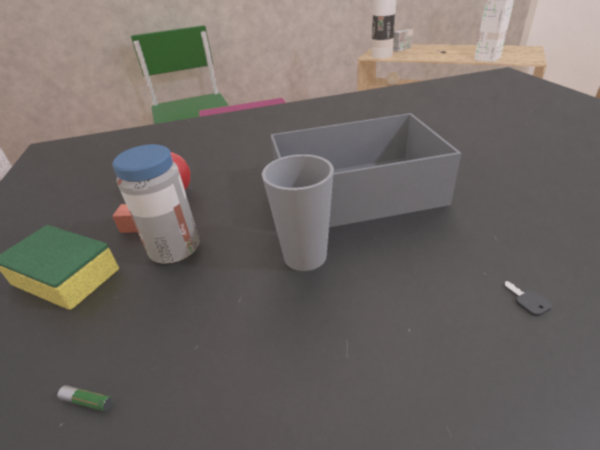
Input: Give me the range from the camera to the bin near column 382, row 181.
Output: 437 millimetres
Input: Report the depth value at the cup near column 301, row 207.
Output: 343 millimetres
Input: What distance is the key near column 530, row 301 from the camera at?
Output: 344 millimetres
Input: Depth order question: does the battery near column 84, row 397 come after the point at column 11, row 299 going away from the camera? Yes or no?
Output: No
